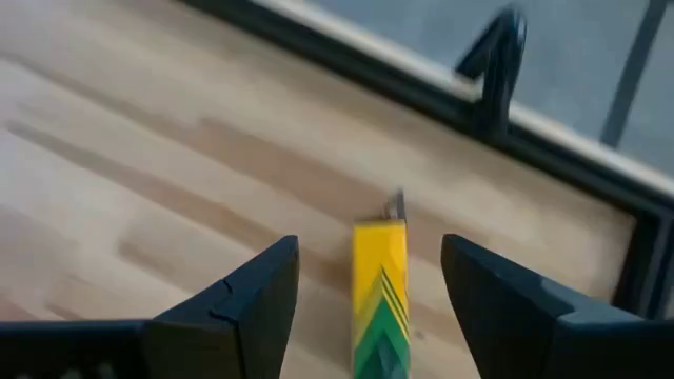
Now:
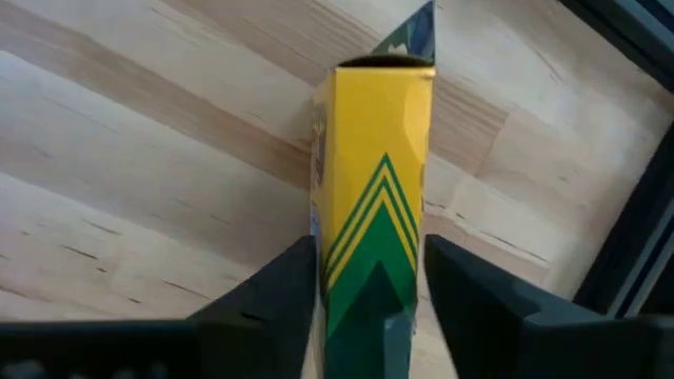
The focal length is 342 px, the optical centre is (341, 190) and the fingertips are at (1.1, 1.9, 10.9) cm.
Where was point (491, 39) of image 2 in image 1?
[467, 190]
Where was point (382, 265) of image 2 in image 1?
[385, 332]
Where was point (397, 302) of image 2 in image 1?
[395, 353]
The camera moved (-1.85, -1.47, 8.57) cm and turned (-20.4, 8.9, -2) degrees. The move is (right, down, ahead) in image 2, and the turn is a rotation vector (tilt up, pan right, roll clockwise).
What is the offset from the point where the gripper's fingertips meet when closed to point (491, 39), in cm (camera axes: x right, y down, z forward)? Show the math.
Same point in image 1: (467, 190)
Lens distortion: small
With the camera's turn undone = (467, 190) rotated by (20.4, -8.9, 2) degrees = (417, 69)
Disparity in x = 417 − 491 = -74 px
Pixels from centre = 417 − 341 = 76 px
Depth = (focal length × move right − pixels from centre × move ahead) ÷ disparity = (342 × (-1.85) − 76 × 8.57) ÷ (-74) = (-632.7 − 651.32) ÷ (-74) = -1284.02 ÷ (-74) = 17.4 cm
Right of the camera = (x − centre x) × depth ÷ focal length = (491 − 341) × 17.4 ÷ 342 = 7.6 cm
Down from the camera = (y − centre y) × depth ÷ focal length = (39 − 190) × 17.4 ÷ 342 = -7.7 cm
Offset = (right, down, depth) − fingertips = (7.6, -7.7, 17.4) − (1.1, 1.9, 10.9) = (6.5, -9.6, 6.5) cm
Between the fingers? no
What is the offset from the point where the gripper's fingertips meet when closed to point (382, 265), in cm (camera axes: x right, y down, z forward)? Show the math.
Same point in image 1: (385, 332)
Lens distortion: small
With the camera's turn undone = (385, 332) rotated by (20.4, -8.9, 2) degrees = (327, 203)
Disparity in y = 203 − 265 = -62 px
Pixels from centre = 203 − 190 = 13 px
Depth = (focal length × move down − pixels from centre × move ahead) ÷ disparity = (342 × (-1.47) − 13 × 8.57) ÷ (-62) = (-502.74 − 111.41) ÷ (-62) = -614.15 ÷ (-62) = 9.9 cm
Right of the camera = (x − centre x) × depth ÷ focal length = (382 − 341) × 9.9 ÷ 342 = 1.2 cm
Down from the camera = (y − centre y) × depth ÷ focal length = (265 − 190) × 9.9 ÷ 342 = 2.2 cm
Offset = (right, down, depth) − fingertips = (1.2, 2.2, 9.9) − (1.1, 1.9, 10.9) = (0.1, 0.3, -1.0) cm
Between the fingers? yes
